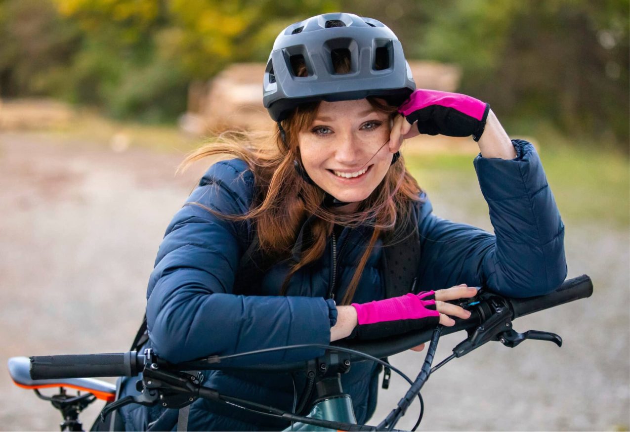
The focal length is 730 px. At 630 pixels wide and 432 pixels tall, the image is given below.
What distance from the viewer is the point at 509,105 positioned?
18719mm

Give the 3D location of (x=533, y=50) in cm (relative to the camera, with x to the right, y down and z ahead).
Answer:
(566, -430, 1886)

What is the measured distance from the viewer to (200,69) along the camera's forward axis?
20000 mm

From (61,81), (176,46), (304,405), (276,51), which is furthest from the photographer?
(61,81)

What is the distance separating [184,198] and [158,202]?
0.51 meters

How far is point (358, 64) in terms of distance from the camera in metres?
2.28

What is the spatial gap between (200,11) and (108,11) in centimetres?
405

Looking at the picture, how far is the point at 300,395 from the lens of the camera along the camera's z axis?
84.5 inches

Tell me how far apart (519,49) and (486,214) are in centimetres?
1096

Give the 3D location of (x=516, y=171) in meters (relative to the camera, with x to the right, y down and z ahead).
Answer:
(0.61, -0.14, 2.21)

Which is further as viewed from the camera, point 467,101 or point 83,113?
point 83,113

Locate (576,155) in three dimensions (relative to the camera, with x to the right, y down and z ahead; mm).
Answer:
(5295, -1224, 14711)

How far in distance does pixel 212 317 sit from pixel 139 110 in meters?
20.5

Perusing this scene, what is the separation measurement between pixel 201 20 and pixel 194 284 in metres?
18.0

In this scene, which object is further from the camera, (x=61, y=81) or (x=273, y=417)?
(x=61, y=81)

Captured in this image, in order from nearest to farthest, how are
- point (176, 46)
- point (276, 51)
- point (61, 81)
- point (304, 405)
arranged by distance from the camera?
point (304, 405), point (276, 51), point (176, 46), point (61, 81)

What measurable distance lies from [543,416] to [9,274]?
5.51 m

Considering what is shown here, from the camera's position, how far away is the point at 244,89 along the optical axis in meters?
14.8

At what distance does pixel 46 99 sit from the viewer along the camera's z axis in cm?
2430

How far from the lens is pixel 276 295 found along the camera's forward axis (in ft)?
7.74

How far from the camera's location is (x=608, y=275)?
24.5ft

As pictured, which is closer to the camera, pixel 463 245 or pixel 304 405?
pixel 304 405

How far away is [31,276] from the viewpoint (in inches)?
298
